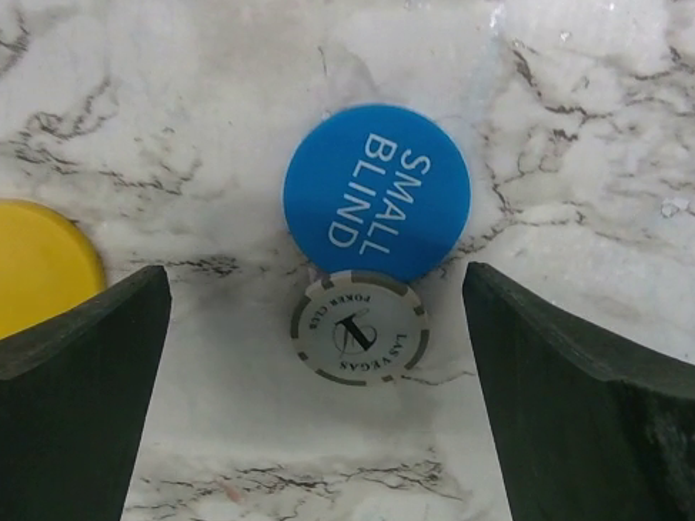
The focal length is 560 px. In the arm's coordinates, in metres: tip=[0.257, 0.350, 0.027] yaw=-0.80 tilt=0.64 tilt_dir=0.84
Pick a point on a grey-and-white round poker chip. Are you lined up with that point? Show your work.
Grey-and-white round poker chip: pixel (358, 323)
Spot straight below the gripper: (318, 269)
Gap right in the picture ≈ 0.012 m
Gap up in the picture ≈ -0.017 m
Picture right, in the arm's axes = (cos(yaw), sin(yaw)) = (cos(-0.80), sin(-0.80)) = (0.697, -0.717)
Picture up, in the arm's axes = (-sin(yaw), cos(yaw)) = (0.717, 0.697)
Move = gap right × picture right + gap up × picture up = 0.012 × (0.697, -0.717) + (-0.017) × (0.717, 0.697) = (-0.004, -0.020) m
Target = tip + move = (0.257, 0.350) + (-0.004, -0.020) = (0.253, 0.330) m
Length of the move = √((-0.004)² + (-0.020)²) = 0.02040 m
Lined up (within 0.02 m)? 0.02040 ≥ 0.02, so no
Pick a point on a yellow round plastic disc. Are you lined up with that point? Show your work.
Yellow round plastic disc: pixel (13, 266)
Spot straight below the gripper: (318, 269)
Gap right in the picture ≈ -0.087 m
Gap up in the picture ≈ 0.001 m
Picture right, in the arm's axes = (cos(yaw), sin(yaw)) = (cos(-0.80), sin(-0.80)) = (0.697, -0.717)
Picture up, in the arm's axes = (-sin(yaw), cos(yaw)) = (0.717, 0.697)
Move = gap right × picture right + gap up × picture up = -0.087 × (0.697, -0.717) + 0.001 × (0.717, 0.697) = (-0.060, 0.063) m
Target = tip + move = (0.257, 0.350) + (-0.060, 0.063) = (0.197, 0.413) m
Length of the move = √((-0.060)² + 0.063²) = 0.087 m
Lined up (within 0.02 m)? 0.087 ≥ 0.02, so no
